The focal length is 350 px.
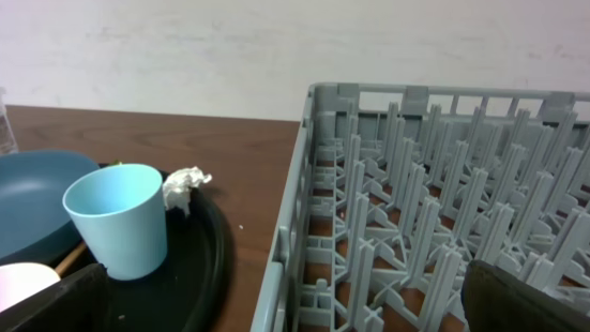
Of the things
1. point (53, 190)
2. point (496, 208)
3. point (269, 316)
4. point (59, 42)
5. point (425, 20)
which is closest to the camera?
point (269, 316)

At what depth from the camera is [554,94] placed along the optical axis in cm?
44.2

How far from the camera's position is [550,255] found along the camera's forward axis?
11.16 inches

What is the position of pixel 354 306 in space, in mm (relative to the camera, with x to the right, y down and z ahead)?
(44, 103, 255)

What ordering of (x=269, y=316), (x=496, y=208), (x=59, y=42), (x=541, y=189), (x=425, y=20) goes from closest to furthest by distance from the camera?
(x=269, y=316) < (x=496, y=208) < (x=541, y=189) < (x=425, y=20) < (x=59, y=42)

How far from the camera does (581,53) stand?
519 mm

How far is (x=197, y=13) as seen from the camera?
0.559 metres

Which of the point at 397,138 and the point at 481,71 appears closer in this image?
the point at 397,138

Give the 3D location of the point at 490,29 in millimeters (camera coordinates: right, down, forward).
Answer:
(291, -203, 519)

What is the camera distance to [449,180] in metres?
0.393

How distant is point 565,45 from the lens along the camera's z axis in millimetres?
517

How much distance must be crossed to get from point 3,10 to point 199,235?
594 millimetres

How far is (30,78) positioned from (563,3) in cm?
90.9

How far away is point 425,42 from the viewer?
21.19 inches

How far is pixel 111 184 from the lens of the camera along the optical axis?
12.34 inches

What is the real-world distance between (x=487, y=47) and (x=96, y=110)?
0.698 meters

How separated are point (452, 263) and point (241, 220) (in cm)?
23.2

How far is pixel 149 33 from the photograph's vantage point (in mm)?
585

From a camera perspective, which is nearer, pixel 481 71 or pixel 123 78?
pixel 481 71

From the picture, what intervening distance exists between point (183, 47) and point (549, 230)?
57.0cm

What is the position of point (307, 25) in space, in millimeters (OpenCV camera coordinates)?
(20, -222, 547)

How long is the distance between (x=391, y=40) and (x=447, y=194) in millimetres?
273

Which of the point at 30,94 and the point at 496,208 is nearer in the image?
the point at 496,208
